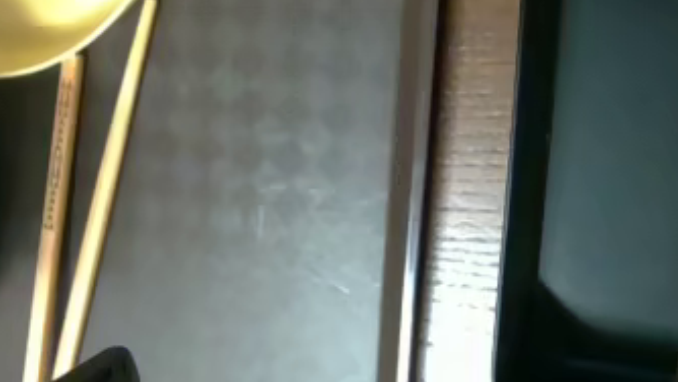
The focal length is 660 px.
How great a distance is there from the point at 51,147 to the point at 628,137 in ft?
0.723

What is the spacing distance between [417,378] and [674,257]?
0.343ft

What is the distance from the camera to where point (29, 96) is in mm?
276

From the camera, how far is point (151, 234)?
274mm

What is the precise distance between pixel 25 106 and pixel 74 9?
0.051m

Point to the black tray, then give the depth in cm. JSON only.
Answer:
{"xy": [664, 104], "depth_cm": 19.7}

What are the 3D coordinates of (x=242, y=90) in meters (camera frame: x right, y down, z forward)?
(-0.035, -0.037, 0.245)

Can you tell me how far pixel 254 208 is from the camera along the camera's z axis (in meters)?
0.255

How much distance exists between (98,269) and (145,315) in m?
0.028

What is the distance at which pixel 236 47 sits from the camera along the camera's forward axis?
0.241m

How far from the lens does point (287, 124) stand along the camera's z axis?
242 mm

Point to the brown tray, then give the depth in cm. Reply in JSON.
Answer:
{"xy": [281, 165], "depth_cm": 24.7}

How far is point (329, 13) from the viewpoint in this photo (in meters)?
0.226

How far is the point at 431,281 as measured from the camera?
0.789ft

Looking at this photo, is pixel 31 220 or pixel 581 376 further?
pixel 31 220

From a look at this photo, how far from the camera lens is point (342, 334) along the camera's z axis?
25.6cm

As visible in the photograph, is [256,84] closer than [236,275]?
Yes

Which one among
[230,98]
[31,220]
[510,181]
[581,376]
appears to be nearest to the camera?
[510,181]

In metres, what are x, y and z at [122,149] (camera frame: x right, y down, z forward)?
(-0.084, -0.017, 0.267)
